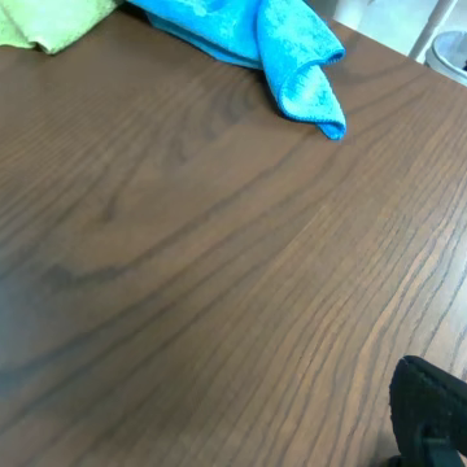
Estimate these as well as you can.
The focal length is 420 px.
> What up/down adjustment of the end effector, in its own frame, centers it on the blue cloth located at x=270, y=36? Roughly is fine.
0.07 m up
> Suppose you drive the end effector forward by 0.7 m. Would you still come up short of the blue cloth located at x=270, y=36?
No
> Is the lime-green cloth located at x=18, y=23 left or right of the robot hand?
Left
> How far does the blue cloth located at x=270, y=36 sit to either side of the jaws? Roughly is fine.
0.07 m right
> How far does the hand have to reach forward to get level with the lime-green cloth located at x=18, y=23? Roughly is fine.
About 0.33 m
